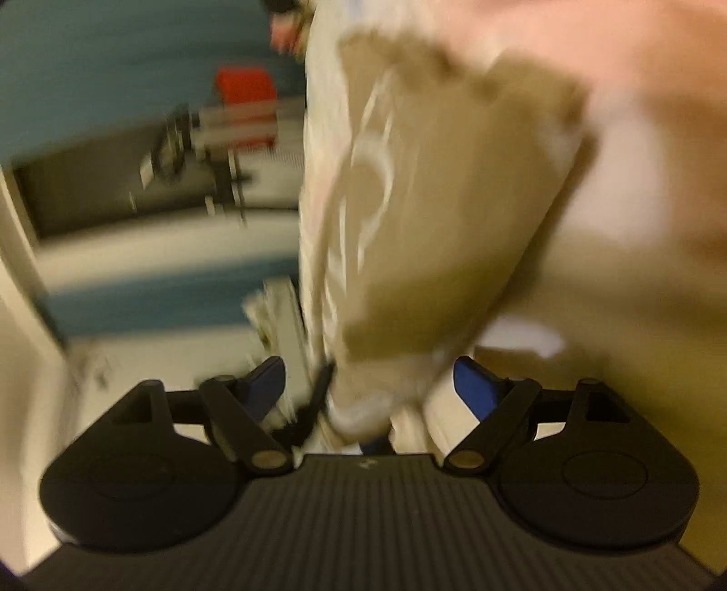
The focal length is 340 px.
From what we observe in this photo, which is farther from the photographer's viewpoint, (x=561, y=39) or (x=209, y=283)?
(x=209, y=283)

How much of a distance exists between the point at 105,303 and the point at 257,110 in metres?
1.54

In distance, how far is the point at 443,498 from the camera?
0.05m

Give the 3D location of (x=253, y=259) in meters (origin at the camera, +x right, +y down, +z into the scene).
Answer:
(-0.673, -0.136, 1.880)

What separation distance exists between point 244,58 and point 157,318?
1554 millimetres

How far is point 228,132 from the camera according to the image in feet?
2.82

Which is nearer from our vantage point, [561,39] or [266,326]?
[561,39]

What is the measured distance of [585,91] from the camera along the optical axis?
7.7 cm

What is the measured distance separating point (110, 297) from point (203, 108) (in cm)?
125.0

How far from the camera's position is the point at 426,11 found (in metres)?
0.14

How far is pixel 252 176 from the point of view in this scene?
1.55 metres

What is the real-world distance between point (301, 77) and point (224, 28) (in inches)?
16.49

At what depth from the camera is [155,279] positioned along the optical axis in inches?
64.98

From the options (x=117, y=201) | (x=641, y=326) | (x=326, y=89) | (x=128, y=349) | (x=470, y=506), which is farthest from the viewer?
(x=128, y=349)

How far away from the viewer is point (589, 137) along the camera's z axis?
3.27 inches

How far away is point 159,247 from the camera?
63.96 inches

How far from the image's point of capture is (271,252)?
191.2cm

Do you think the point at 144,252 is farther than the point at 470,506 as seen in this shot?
Yes

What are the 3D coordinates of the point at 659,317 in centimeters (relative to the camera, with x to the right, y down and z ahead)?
(8.2, 1.0, 6.9)

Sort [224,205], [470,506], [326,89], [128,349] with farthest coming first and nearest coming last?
[128,349] > [224,205] > [326,89] > [470,506]

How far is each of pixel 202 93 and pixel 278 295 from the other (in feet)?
3.55

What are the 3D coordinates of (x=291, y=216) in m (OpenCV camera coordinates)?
(-0.429, -0.367, 1.810)

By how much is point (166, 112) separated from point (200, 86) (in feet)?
0.61
